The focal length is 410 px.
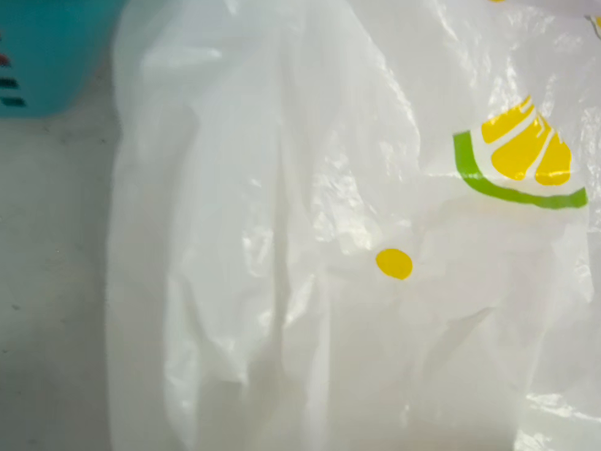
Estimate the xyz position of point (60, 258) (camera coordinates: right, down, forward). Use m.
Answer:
(-0.082, 0.011, 0.154)

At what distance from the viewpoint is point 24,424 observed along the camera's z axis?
13.5 cm

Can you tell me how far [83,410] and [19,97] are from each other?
0.095m

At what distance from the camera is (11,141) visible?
0.160m

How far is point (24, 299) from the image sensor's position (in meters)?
0.146

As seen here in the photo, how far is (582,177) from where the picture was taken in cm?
17.0

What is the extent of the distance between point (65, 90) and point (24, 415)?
9.6cm

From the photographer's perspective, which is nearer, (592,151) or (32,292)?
(32,292)

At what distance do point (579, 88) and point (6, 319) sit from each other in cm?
23.9

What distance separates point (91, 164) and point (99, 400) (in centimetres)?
7.9

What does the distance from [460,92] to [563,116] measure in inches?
2.33

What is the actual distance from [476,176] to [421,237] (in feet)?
0.115

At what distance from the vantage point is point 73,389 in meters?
0.143

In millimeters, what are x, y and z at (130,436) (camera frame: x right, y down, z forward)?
(-55, 65, 140)

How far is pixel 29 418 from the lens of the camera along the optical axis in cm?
13.6

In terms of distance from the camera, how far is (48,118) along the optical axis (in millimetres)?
167

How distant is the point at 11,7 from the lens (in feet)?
0.328

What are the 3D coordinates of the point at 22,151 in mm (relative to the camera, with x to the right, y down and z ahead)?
(-96, -24, 161)

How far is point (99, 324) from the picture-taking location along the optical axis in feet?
0.496
